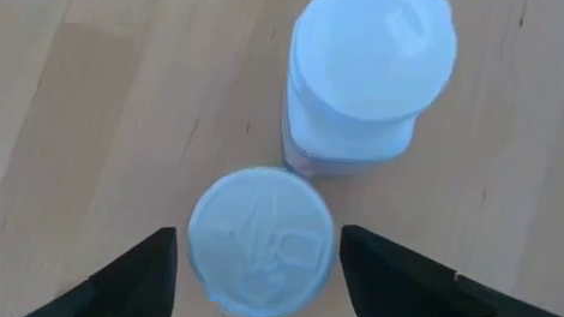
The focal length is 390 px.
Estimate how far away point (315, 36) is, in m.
0.093
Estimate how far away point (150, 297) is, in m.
0.077
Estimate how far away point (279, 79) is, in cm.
17.6
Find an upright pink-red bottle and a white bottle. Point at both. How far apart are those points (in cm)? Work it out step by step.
Upright pink-red bottle: pixel (262, 241), depth: about 9.6 cm
White bottle: pixel (364, 66), depth: about 9.1 cm
Difference across the image: about 4.8 cm
Depth difference = 9.6 - 9.1 = 0.5 cm
Total distance = sqrt(difference across the image^2 + depth difference^2) = sqrt(4.8^2 + 0.5^2) = 4.8 cm
